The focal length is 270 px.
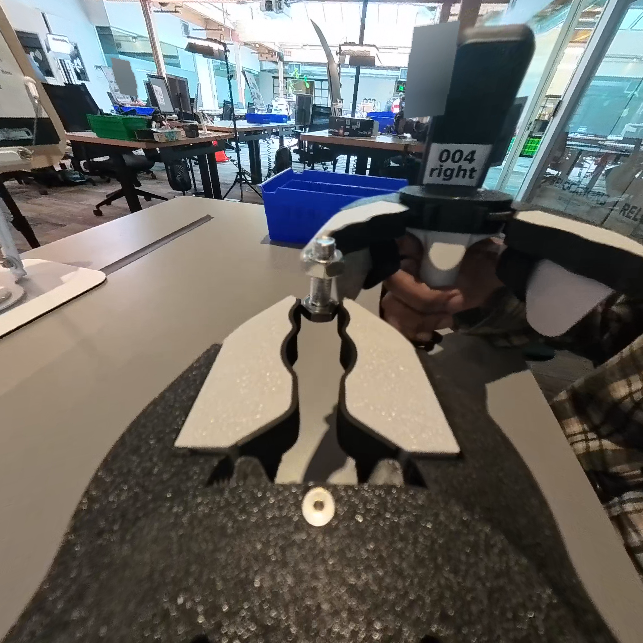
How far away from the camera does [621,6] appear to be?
2.431 metres

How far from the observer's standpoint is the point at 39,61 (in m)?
4.228

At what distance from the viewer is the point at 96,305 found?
1.139ft

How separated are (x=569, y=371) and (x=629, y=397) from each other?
1.483 metres

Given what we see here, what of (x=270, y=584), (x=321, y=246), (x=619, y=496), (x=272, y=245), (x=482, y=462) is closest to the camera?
(x=270, y=584)

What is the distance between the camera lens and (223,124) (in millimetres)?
3148

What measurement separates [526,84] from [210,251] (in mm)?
5881

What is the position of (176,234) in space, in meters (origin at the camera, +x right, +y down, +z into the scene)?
(-0.293, -0.175, 0.545)

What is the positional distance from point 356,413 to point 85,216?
3.606 meters

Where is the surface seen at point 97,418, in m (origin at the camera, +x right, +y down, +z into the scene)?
(-0.187, 0.081, 0.225)

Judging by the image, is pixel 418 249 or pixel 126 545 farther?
pixel 418 249

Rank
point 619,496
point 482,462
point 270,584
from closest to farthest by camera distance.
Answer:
point 270,584
point 482,462
point 619,496

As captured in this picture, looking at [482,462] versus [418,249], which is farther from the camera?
[418,249]

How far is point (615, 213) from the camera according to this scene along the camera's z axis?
7.788 ft

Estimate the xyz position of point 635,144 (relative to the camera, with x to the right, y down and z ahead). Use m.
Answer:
(2.664, -1.503, 2.292)

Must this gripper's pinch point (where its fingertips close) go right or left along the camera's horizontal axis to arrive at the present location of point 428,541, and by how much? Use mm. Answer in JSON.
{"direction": "right", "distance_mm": 19}

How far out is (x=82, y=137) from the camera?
1875 mm

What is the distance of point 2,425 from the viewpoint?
21.6 centimetres

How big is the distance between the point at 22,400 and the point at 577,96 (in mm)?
4609

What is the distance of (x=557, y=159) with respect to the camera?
314.1cm

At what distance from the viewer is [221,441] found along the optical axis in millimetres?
64

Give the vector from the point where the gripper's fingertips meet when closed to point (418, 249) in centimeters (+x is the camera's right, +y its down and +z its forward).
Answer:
(7.1, -4.2, 5.1)

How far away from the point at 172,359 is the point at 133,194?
8.362 ft

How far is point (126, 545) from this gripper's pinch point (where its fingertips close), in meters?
0.114

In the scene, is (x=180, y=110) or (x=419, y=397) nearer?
(x=419, y=397)

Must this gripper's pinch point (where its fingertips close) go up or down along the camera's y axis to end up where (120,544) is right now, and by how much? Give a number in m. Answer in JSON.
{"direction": "down", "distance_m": 0.046}

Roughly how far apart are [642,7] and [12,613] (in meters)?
4.608
